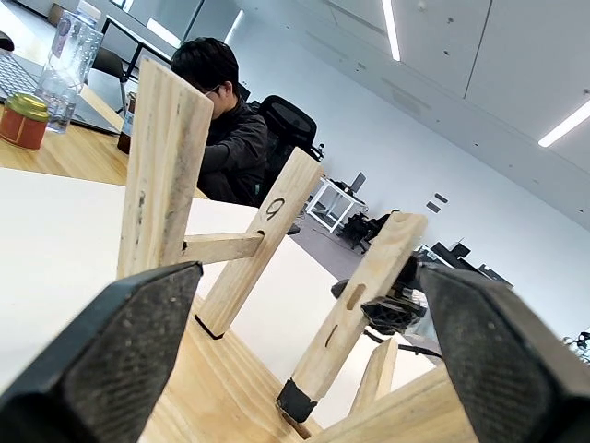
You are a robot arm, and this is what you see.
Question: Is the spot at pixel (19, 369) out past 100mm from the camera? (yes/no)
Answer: Yes.

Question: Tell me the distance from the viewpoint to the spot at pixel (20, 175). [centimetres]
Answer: About 34.4cm.

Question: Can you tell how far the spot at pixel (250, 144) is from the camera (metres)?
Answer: About 1.054m.

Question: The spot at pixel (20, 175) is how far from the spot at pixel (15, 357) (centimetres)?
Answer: About 26.4cm.

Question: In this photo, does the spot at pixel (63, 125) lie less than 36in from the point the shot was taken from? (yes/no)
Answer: Yes.

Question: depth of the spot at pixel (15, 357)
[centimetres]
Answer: About 19.8cm.

